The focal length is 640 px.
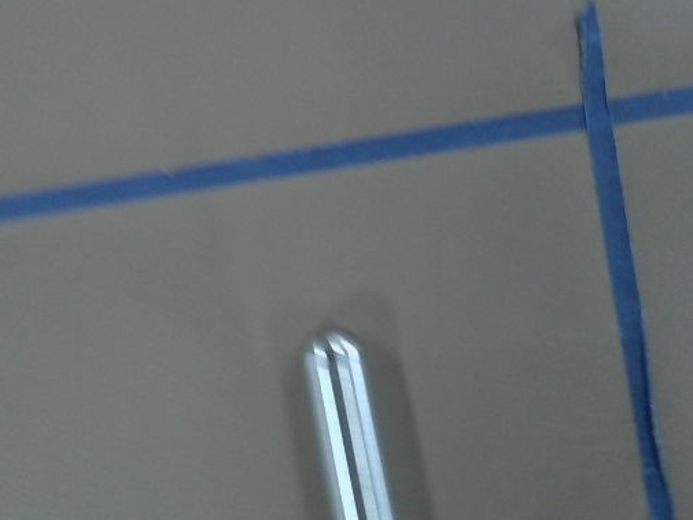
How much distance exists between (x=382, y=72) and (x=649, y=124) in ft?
0.340

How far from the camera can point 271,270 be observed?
0.821ft

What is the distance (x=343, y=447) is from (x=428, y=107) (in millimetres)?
136

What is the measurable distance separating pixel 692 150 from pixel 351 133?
129 mm

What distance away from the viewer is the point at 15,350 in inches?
10.00

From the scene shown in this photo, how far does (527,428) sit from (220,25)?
197 mm

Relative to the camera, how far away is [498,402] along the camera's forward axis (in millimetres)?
252

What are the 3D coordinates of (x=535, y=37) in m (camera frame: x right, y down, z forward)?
(0.072, -0.085, 0.244)

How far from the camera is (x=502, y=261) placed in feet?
0.816

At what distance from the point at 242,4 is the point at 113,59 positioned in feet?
0.181

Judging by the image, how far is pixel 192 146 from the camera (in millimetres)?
248

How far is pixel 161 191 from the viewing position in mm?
249

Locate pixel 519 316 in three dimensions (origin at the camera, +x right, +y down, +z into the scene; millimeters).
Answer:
(67, 22, 250)

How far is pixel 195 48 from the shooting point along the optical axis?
246mm

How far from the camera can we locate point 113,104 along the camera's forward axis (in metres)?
0.248

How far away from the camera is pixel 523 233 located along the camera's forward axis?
0.248m

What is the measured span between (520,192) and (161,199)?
14.0cm

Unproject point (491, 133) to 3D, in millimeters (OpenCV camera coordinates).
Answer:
(56, -49, 246)
